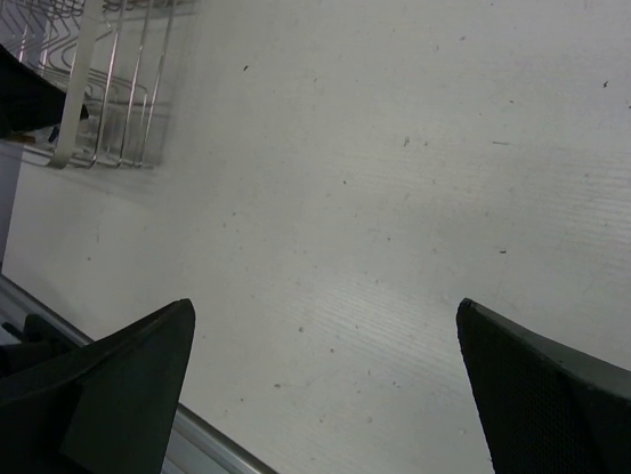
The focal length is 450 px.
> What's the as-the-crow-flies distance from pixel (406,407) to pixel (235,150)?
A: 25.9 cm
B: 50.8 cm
A: 25.9 cm
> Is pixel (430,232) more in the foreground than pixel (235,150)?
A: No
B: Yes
B: Yes
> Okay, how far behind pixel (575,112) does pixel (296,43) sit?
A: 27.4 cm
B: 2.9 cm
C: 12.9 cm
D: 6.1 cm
C: 12.9 cm
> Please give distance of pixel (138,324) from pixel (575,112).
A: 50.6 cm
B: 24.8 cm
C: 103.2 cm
B: 24.8 cm
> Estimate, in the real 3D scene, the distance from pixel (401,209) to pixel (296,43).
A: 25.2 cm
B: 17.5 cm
B: 17.5 cm
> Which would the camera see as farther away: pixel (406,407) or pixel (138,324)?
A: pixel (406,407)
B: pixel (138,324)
A: pixel (406,407)
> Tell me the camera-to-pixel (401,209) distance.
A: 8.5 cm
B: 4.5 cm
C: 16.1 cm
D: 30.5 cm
D: 30.5 cm
